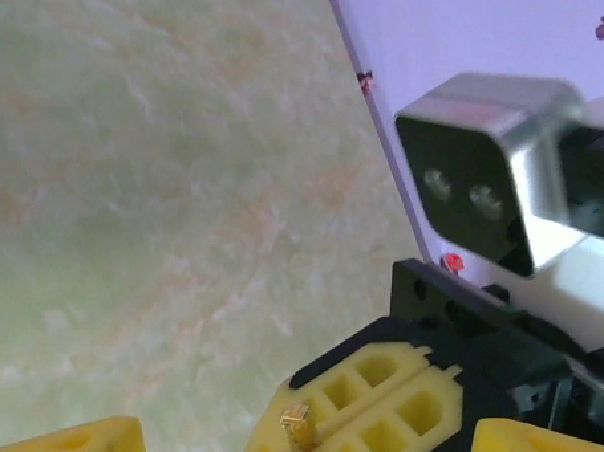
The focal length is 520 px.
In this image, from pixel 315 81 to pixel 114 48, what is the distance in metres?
0.286

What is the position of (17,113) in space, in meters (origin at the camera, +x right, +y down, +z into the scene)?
(-0.174, -0.069, 0.320)

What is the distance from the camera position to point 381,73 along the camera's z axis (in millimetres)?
764

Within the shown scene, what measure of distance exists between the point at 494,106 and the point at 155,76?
0.361 metres

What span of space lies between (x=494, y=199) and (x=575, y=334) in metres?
0.053

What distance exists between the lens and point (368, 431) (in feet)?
0.399

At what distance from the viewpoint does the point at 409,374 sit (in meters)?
0.132

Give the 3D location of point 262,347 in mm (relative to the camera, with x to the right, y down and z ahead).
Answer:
(-32, 98, 417)

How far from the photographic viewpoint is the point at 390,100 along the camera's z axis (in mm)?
761

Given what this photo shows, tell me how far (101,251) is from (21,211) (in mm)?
53

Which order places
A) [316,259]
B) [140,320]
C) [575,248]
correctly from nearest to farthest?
[575,248], [140,320], [316,259]

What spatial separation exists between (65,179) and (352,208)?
0.345 meters

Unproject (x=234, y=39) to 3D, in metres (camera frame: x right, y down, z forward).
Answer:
(-0.068, -0.187, 0.529)

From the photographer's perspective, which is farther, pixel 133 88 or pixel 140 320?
pixel 133 88

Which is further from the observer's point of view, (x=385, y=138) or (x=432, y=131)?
(x=385, y=138)

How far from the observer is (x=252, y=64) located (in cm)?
54.1

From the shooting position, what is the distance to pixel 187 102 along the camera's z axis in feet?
1.453

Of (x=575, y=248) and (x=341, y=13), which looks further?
(x=341, y=13)

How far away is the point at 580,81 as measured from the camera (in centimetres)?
63.1

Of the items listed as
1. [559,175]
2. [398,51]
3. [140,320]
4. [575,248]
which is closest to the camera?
[559,175]

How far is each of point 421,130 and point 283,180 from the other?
0.392 metres

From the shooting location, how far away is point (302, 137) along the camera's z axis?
56.9 centimetres

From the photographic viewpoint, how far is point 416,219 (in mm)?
750
